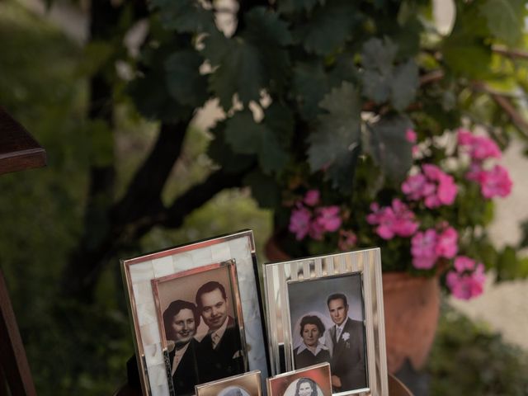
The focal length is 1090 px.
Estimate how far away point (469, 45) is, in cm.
173.1
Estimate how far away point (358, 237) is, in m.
1.80
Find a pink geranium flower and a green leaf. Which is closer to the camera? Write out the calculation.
Pink geranium flower: at (393, 220), depth ≈ 175.1 cm
Green leaf: at (336, 134), depth ≈ 158.6 cm
Comparison: 158.6 < 175.1
Closer to the camera: green leaf
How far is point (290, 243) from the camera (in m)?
1.87
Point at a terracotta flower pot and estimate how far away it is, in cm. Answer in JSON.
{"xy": [399, 313], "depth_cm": 186.6}
